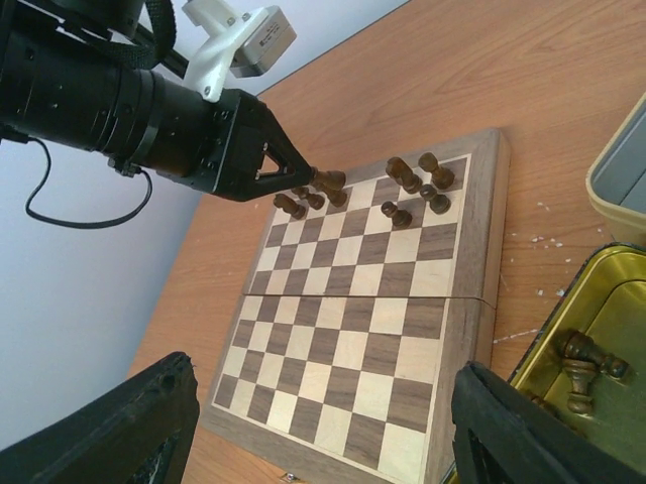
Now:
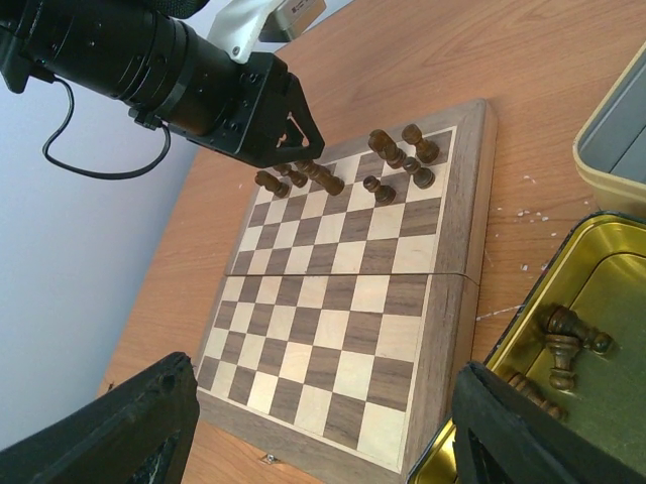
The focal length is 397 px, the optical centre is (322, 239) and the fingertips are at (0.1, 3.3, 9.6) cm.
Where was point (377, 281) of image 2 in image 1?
[395, 304]
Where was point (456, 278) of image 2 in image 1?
[474, 302]
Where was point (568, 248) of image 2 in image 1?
[584, 276]
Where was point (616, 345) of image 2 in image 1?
[632, 371]
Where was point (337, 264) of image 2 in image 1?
[355, 286]
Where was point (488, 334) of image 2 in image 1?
[505, 357]
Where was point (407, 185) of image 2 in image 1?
[423, 210]
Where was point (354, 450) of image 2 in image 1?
[375, 470]
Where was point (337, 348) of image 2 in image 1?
[356, 369]
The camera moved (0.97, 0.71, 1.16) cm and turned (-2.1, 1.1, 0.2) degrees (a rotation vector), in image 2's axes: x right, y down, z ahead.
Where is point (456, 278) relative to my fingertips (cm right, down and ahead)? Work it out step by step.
In image 1: (474, 302)
Lens distortion: small
Without the rotation = (474, 302) rotated by (2.1, -1.1, -0.2) degrees = (465, 286)
Parallax in x = 465 − 456 = 9 px, too small to triangulate
Estimated depth ≈ 24.9 cm
Right of the camera = (x − centre x) × depth ÷ focal length = (456 − 322) × 24.9 ÷ 397 = 8.4 cm
Down from the camera = (y − centre y) × depth ÷ focal length = (278 − 239) × 24.9 ÷ 397 = 2.4 cm
Offset = (right, down, depth) − fingertips = (8.4, 2.4, 24.9) − (0.1, 3.3, 9.6) = (8.3, -0.9, 15.3) cm
Would closing now pinch that exact spot? no
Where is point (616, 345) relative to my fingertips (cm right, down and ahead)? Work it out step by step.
In image 1: (632, 371)
Lens distortion: small
Without the rotation = (632, 371) rotated by (2.1, -1.1, -0.2) degrees = (617, 352)
Parallax in y = 352 − 345 = 7 px, too small to triangulate
Estimated depth ≈ 19.9 cm
Right of the camera ≈ 15.0 cm
Down from the camera ≈ 5.4 cm
Offset = (right, down, depth) − fingertips = (15.0, 5.4, 19.9) − (0.1, 3.3, 9.6) = (14.9, 2.1, 10.3) cm
Would closing now pinch that exact spot? no
